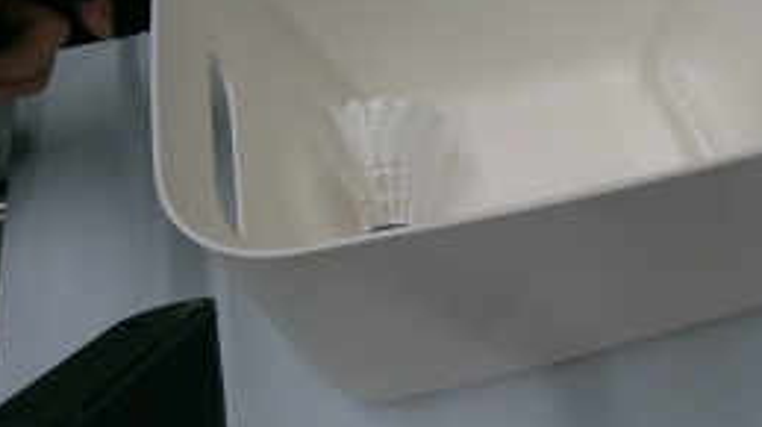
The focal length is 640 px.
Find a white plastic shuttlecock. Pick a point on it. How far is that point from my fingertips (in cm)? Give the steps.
Where the fingertips would meet: at (520, 308), depth ≈ 11.2 cm
White plastic shuttlecock: at (389, 154), depth ≈ 32.3 cm
Forward = object depth - fingertip depth = 32.3 - 11.2 = 21.1 cm
Right of the fingertips ≈ -4.9 cm
Down from the fingertips ≈ -6.5 cm
Total distance = sqrt(forward^2 + right^2 + down^2) = sqrt(21.1^2 + (-4.9)^2 + (-6.5)^2) = 22.6 cm
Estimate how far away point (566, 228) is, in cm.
17.4
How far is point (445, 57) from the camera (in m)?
0.341
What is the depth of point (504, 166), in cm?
34.6
